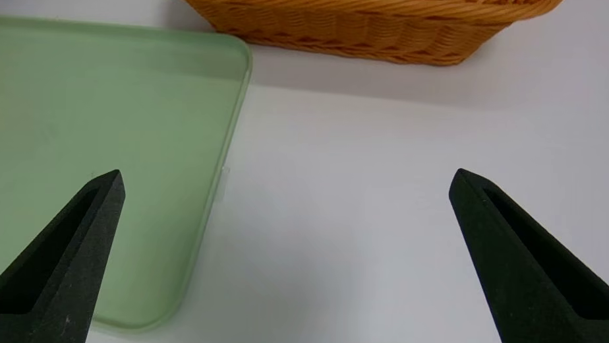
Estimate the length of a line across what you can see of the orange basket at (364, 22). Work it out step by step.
True size ≈ 25.0 cm
Opposite edges: (200, 13), (544, 13)
Size in pixels = 544 − 200 = 344 px
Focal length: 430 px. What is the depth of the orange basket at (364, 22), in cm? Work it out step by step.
Depth = focal length × true size ÷ size in pixels = 430 × 25.0 ÷ 344 = 31.2 cm
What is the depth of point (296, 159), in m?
0.340
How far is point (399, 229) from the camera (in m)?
0.305
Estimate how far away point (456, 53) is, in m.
0.339
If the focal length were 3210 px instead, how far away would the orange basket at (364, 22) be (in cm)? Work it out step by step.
Depth = focal length × true size ÷ size in pixels = 3210 × 25.0 ÷ 344 = 233.3 cm
